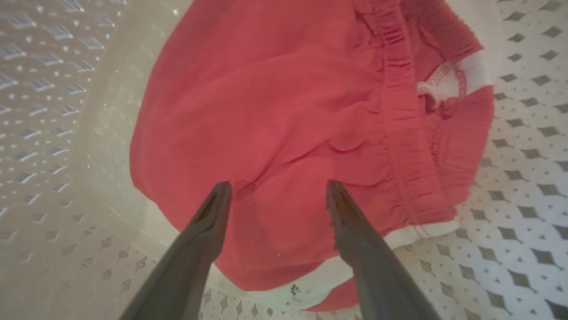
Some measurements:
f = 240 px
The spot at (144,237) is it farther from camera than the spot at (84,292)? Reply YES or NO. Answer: YES.
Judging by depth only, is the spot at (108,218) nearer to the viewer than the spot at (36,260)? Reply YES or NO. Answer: NO.
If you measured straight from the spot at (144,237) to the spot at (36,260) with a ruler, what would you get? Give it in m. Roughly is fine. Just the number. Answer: 0.05
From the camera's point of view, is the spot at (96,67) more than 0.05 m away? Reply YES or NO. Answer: YES.
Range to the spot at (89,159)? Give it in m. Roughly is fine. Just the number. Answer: 0.14
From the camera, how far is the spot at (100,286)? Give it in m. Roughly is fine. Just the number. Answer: 0.14
